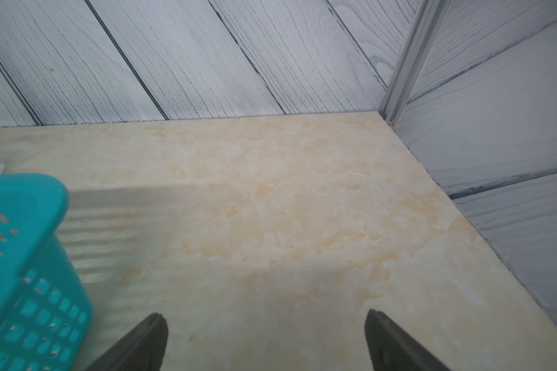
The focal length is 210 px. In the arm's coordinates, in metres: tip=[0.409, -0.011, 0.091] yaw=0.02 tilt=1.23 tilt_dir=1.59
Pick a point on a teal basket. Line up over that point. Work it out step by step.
Teal basket: pixel (32, 306)
Spot straight below the gripper: (269, 350)
Error right in the image ≈ -0.120 m
Error up in the image ≈ 0.004 m
Image right, in the arm's axes = (cos(yaw), sin(yaw)) = (cos(0.02), sin(0.02)) = (1.000, 0.020)
Image up, in the arm's axes = (-sin(yaw), cos(yaw)) = (-0.020, 1.000)
Move = error right × image right + error up × image up = -0.120 × (1.000, 0.020) + 0.004 × (-0.020, 1.000) = (-0.120, 0.002) m
Goal = tip + move = (0.409, -0.011) + (-0.120, 0.002) = (0.289, -0.009) m
Distance to move = √((-0.120)² + 0.002²) = 0.120 m
Lined up to begin with (within 0.02 m)? 0.120 ≥ 0.02, so no
